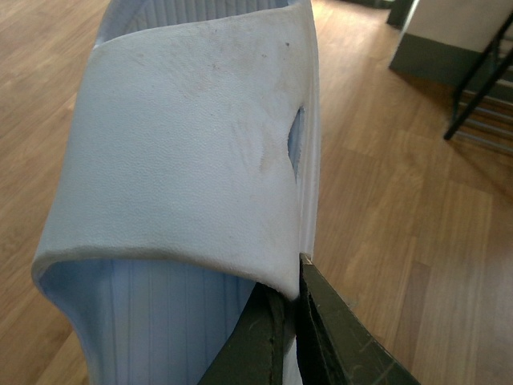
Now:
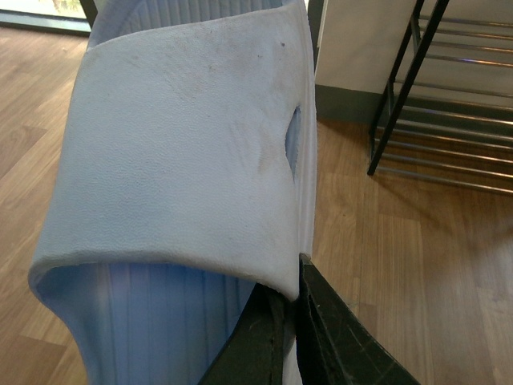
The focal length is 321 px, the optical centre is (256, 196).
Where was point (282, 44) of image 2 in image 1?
moved
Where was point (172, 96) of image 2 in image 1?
moved
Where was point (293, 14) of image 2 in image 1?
moved
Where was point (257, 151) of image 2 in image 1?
moved
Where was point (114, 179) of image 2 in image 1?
moved
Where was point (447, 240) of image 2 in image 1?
out of view
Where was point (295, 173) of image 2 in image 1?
moved
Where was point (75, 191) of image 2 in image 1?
moved
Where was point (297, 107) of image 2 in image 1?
moved
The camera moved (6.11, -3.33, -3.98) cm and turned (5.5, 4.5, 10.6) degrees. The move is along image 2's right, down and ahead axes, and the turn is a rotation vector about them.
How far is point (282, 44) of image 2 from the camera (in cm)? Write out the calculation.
In image 1: it moved, so can't triangulate
Depth by eye ≈ 10.0 cm
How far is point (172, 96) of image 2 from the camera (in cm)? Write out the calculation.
In image 1: it moved, so can't triangulate
Depth by eye ≈ 8.2 cm
